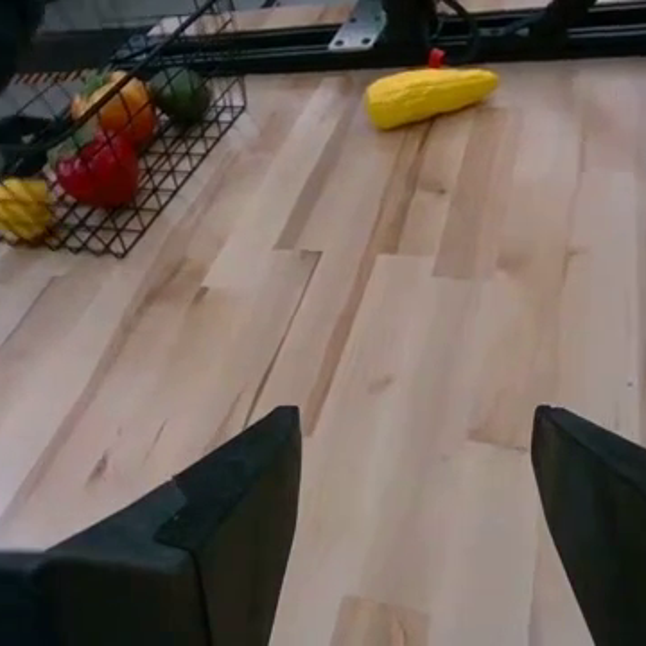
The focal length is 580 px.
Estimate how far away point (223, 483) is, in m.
0.073
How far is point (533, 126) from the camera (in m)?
0.502
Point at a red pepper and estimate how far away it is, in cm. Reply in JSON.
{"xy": [96, 171], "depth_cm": 49.7}
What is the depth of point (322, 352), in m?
0.383
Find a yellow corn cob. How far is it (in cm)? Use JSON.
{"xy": [415, 96], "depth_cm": 51.4}
